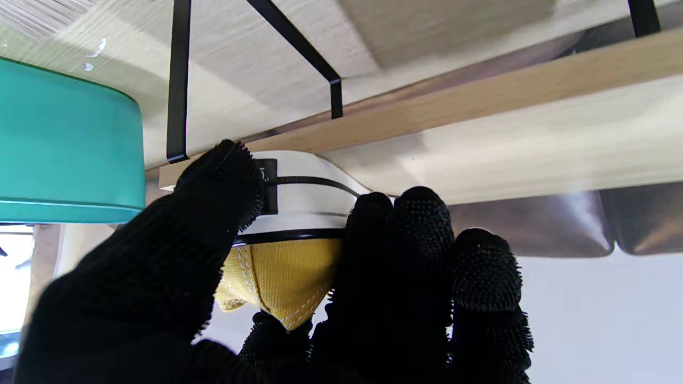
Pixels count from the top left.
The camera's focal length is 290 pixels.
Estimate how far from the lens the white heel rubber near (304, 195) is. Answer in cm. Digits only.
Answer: 11.4
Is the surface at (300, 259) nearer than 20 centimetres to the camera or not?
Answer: Yes.
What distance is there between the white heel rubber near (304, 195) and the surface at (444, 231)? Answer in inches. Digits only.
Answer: 2.1
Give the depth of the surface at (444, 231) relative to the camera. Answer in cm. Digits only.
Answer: 9.5
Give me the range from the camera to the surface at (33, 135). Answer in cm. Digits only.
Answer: 27.8
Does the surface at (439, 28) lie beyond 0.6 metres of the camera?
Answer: No.
